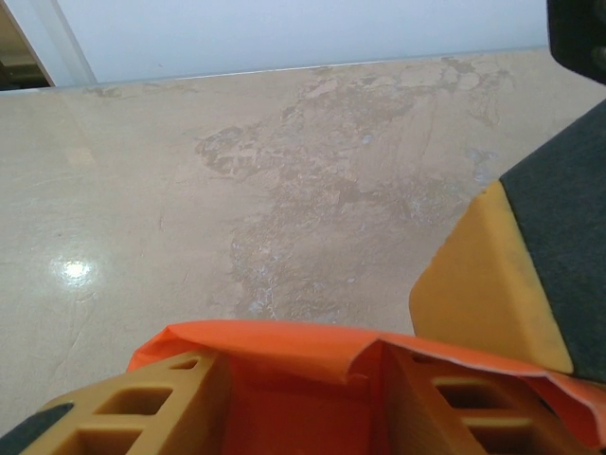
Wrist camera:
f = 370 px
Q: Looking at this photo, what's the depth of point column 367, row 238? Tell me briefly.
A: Looks like 30.5 centimetres.
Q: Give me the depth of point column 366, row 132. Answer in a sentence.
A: The depth is 39.3 centimetres.
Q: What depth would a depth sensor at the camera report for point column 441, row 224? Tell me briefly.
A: About 31.2 centimetres.
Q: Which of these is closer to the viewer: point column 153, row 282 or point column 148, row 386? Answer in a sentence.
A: Point column 148, row 386 is closest.
